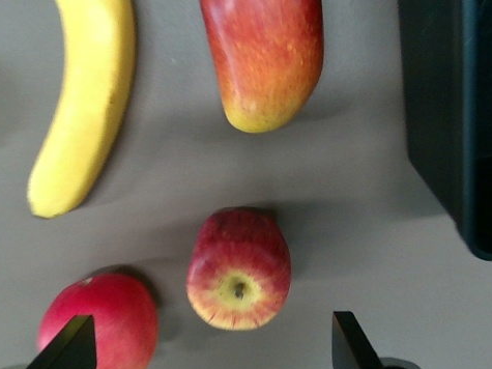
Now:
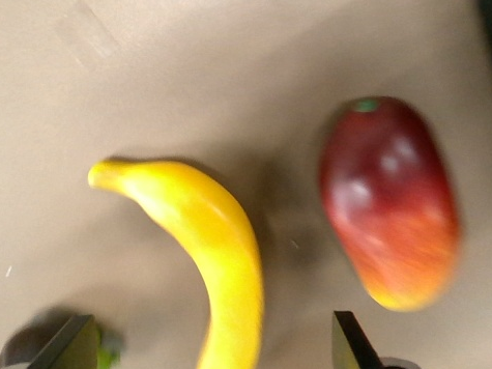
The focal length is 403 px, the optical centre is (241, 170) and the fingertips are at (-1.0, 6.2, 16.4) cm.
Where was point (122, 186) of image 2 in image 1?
out of view
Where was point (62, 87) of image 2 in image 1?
out of view
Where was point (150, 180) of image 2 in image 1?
out of view
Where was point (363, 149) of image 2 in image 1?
out of view
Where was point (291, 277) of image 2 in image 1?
[164, 94]
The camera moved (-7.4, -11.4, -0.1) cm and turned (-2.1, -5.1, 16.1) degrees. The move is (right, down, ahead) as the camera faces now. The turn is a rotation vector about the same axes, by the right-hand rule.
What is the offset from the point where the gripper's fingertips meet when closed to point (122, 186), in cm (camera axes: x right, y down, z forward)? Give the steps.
Match in image 1: out of view, so can't triangulate
Depth by eye ≈ 22.2 cm
Right of the camera = (x − centre x) × depth ÷ focal length = (122 − 241) × 22.2 ÷ 403 = -6.6 cm
Down from the camera = (y − centre y) × depth ÷ focal length = (186 − 170) × 22.2 ÷ 403 = 0.9 cm
Offset = (right, down, depth) − fingertips = (-6.6, 0.9, 22.2) − (-1.0, 6.2, 16.4) = (-5.6, -5.3, 5.8) cm
Between the fingers? no
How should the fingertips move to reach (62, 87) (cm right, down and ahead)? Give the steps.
Match in image 1: out of view, so can't triangulate
Depth by eye ≈ 21.7 cm
Right of the camera = (x − centre x) × depth ÷ focal length = (62 − 241) × 21.7 ÷ 403 = -9.6 cm
Down from the camera = (y − centre y) × depth ÷ focal length = (87 − 170) × 21.7 ÷ 403 = -4.5 cm
Offset = (right, down, depth) − fingertips = (-9.6, -4.5, 21.7) − (-1.0, 6.2, 16.4) = (-8.6, -10.7, 5.3) cm
Between the fingers? no
